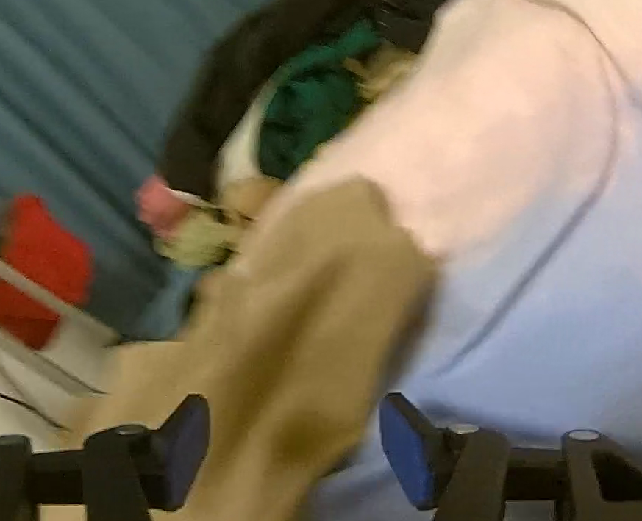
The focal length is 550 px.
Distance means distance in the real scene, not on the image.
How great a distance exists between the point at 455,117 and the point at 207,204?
0.800 m

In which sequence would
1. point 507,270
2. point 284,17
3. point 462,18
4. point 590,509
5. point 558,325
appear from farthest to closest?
point 284,17
point 462,18
point 507,270
point 558,325
point 590,509

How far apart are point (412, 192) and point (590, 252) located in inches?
3.72

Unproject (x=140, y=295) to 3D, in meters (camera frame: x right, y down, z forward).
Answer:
(-0.428, 0.082, 1.252)

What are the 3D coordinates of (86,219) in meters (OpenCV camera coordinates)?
(-0.546, -0.100, 1.194)

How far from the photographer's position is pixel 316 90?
0.849m

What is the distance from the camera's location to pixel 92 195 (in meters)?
1.189

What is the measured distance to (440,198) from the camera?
21.4cm

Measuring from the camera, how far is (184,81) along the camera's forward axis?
1209 millimetres

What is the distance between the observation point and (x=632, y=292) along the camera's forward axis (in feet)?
0.419

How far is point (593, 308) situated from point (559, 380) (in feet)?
0.072

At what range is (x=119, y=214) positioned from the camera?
48.25 inches

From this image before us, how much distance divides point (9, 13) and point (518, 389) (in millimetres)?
1351

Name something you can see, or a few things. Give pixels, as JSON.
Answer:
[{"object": "tan shirt sleeve", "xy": [313, 328]}]

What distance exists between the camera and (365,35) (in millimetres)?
873

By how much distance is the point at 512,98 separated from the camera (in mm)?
207

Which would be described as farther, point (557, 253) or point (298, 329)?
point (298, 329)
